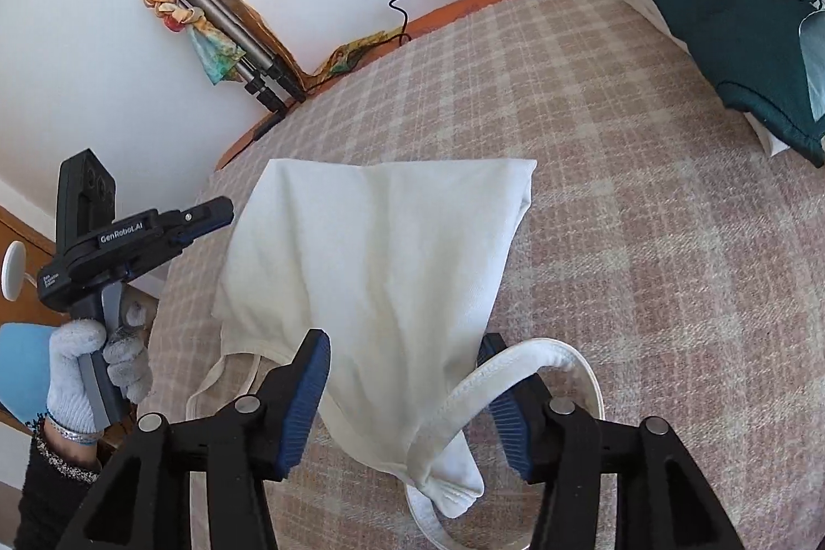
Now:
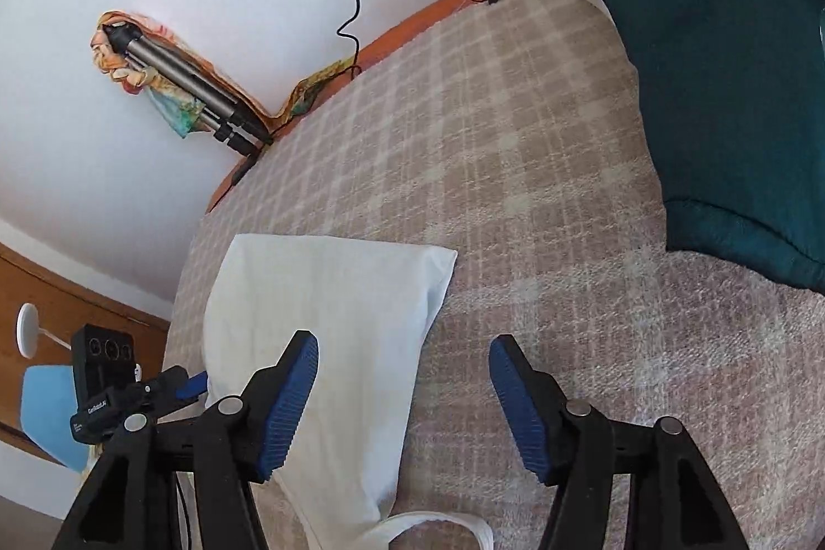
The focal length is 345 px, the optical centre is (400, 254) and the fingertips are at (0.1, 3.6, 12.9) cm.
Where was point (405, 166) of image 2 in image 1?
[475, 105]
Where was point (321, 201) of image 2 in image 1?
[380, 137]
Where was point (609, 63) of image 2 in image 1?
[647, 46]
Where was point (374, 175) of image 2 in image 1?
[441, 113]
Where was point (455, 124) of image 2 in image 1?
[521, 76]
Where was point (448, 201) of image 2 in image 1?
[523, 129]
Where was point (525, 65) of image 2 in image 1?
[578, 41]
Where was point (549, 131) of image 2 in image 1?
[603, 85]
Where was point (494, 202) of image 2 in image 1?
[567, 128]
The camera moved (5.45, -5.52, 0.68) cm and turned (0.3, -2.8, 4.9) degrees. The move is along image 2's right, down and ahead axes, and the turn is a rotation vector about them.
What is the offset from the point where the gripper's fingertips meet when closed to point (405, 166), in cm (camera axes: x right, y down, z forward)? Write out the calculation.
Match in image 1: (475, 105)
Lens distortion: small
Without the rotation = (475, 105) rotated by (-0.3, 2.8, -4.9) degrees = (480, 99)
Disparity in x = 480 − 405 = 75 px
Pixels from centre = 480 − 400 = 80 px
Depth = (focal length × move right − pixels from centre × move ahead) ÷ disparity = (345 × 5.45 − 80 × 0.68) ÷ 75 = (1880.25 − 54.4) ÷ 75 = 1825.85 ÷ 75 = 24.3 cm
Right of the camera ≈ 0.3 cm
Down from the camera ≈ -6.4 cm
Offset = (right, down, depth) − fingertips = (0.3, -6.4, 24.3) − (0.1, 3.6, 12.9) = (0.2, -10.0, 11.4) cm
Between the fingers? no
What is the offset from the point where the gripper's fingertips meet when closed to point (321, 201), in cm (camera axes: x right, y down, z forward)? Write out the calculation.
Match in image 1: (380, 137)
Lens distortion: small
Without the rotation = (380, 137) rotated by (-0.3, 2.8, -4.9) degrees = (387, 141)
Disparity in x = 387 − 321 = 66 px
Pixels from centre = 387 − 400 = -13 px
Depth = (focal length × move right − pixels from centre × move ahead) ÷ disparity = (345 × 5.45 − (-13) × 0.68) ÷ 66 = (1880.25 − (-8.84)) ÷ 66 = 1889.09 ÷ 66 = 28.6 cm
Right of the camera ≈ -6.7 cm
Down from the camera ≈ -4.5 cm
Offset = (right, down, depth) − fingertips = (-6.7, -4.5, 28.6) − (0.1, 3.6, 12.9) = (-6.8, -8.1, 15.7) cm
Between the fingers? no
